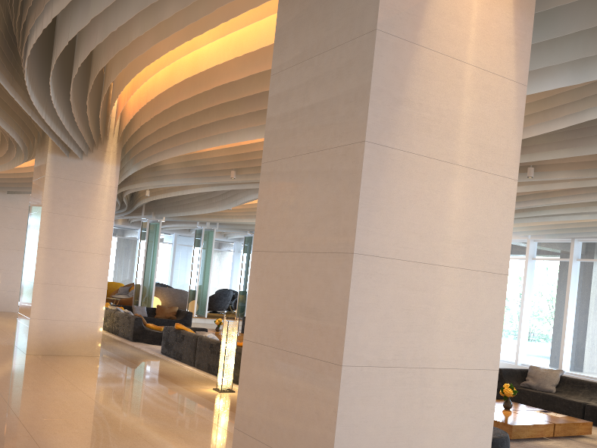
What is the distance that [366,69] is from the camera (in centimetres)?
385

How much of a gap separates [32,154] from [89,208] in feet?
6.56

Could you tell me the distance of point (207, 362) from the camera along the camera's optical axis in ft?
37.9

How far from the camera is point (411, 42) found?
3.94m

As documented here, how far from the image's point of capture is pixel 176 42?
7.00 meters

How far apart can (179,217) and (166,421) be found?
16.2 meters

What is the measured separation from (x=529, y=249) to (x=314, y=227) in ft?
47.2

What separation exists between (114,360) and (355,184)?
9.47 metres

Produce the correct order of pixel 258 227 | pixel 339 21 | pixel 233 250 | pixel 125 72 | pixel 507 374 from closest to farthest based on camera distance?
pixel 339 21 → pixel 258 227 → pixel 125 72 → pixel 507 374 → pixel 233 250

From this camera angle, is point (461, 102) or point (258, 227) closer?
point (461, 102)

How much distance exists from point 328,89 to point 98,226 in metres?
9.21

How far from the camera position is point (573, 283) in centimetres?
1598

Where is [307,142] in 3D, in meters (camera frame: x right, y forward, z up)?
(0.06, 4.31, 0.51)

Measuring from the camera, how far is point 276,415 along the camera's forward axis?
4.17 m

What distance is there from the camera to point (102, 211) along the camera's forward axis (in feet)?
41.2

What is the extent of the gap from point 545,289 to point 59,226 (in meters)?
11.6

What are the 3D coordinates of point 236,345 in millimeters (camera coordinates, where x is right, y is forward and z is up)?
(-915, 9914, -1797)

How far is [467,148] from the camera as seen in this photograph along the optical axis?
13.6 feet

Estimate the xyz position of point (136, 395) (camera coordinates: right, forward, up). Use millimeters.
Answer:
(-2151, 8919, -2278)

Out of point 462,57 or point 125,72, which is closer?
point 462,57

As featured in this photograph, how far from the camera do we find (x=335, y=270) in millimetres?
3833

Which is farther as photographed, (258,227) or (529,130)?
(529,130)

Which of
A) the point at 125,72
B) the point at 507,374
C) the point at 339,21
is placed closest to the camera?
the point at 339,21
